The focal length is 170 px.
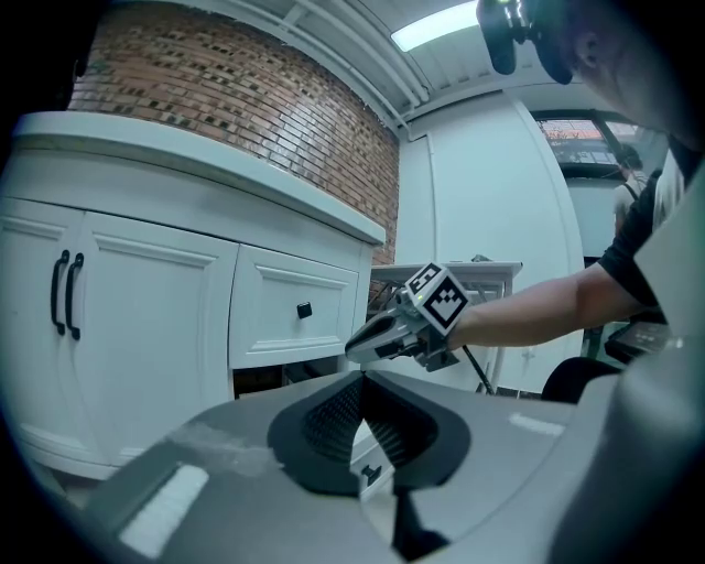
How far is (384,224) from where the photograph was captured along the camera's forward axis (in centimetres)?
130.3

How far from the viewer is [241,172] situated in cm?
20.8

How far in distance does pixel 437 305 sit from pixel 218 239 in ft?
1.130

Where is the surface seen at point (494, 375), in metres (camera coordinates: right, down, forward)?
(0.554, 0.364, 0.495)

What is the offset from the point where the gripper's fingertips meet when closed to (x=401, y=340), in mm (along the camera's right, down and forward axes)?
(58, 27, 111)

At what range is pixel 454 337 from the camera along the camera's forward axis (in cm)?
23.5

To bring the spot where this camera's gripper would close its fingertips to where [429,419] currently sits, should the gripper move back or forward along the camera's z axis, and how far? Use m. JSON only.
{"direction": "back", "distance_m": 0.058}

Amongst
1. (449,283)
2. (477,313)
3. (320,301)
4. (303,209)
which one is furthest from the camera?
(320,301)

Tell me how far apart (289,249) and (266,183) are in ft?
0.429

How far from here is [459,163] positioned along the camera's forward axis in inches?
42.30

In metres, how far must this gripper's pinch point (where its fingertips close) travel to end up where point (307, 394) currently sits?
0.048

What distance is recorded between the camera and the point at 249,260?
0.262 meters

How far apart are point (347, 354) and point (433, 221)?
1288 mm

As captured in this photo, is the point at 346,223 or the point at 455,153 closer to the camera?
the point at 346,223

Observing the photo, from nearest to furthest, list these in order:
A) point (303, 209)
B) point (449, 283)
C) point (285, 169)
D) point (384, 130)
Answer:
point (449, 283) → point (303, 209) → point (285, 169) → point (384, 130)

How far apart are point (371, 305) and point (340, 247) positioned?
71.7cm

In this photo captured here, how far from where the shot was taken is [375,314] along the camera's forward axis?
1089 mm

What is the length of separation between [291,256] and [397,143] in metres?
1.975

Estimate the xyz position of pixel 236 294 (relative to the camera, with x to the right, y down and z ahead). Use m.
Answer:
(-0.201, 0.019, 0.249)

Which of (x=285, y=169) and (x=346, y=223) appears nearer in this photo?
(x=346, y=223)

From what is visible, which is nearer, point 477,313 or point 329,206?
point 477,313

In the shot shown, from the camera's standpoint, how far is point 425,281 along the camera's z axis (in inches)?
8.70

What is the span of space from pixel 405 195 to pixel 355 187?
0.582 meters

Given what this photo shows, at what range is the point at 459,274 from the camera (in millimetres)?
593

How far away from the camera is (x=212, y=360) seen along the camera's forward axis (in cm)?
21.5

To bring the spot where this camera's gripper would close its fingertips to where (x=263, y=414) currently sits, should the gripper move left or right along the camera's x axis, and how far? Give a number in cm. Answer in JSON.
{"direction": "left", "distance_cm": 4.4}

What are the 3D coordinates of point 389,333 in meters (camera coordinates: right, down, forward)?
(0.051, 0.072, 0.233)
